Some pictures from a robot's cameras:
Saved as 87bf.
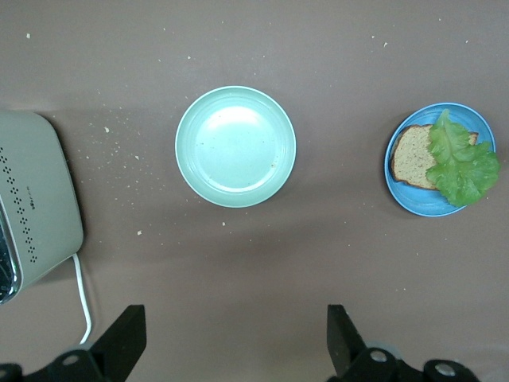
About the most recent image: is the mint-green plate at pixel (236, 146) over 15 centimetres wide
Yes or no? Yes
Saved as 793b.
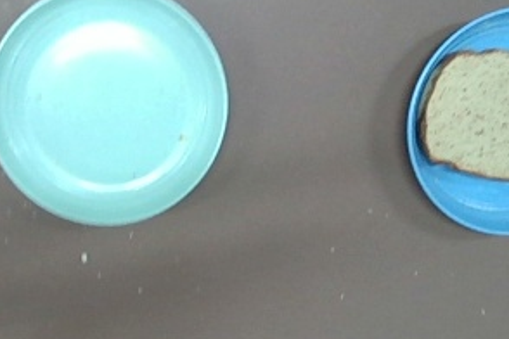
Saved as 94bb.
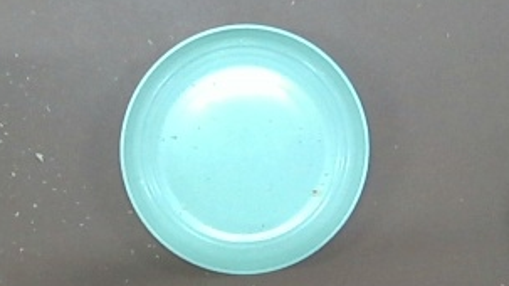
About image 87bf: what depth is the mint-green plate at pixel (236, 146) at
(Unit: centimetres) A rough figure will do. 52 centimetres
